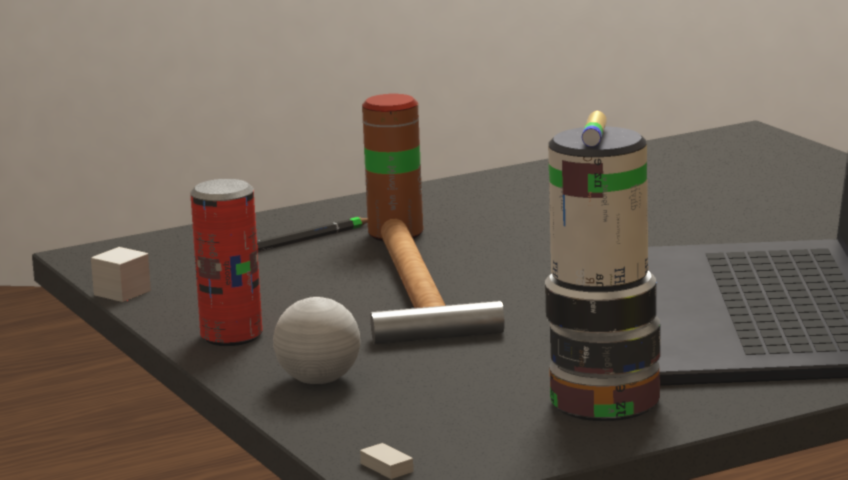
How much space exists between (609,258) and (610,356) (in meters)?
0.077

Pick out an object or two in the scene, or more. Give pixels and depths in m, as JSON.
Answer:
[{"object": "can", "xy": [226, 262], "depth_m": 2.026}]

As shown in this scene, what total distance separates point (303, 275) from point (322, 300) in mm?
285

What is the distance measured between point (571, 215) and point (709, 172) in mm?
706

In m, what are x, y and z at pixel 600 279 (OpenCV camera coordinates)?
(0.132, 0.030, 1.823)

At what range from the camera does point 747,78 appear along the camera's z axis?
15.516 ft

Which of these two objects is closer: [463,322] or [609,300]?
[609,300]

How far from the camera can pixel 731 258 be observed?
2.186 meters

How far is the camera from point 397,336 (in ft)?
6.676

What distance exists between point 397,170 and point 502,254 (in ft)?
0.419

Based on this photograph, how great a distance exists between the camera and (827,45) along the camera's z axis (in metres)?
4.682

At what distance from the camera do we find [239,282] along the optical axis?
2.035 m

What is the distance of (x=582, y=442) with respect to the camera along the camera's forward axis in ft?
5.976

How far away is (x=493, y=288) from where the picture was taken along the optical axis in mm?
2170

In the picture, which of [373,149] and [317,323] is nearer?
[317,323]

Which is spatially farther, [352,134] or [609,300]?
[352,134]

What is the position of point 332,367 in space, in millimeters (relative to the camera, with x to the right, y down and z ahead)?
(-73, 101, 1929)

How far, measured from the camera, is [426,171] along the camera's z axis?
4.904 meters
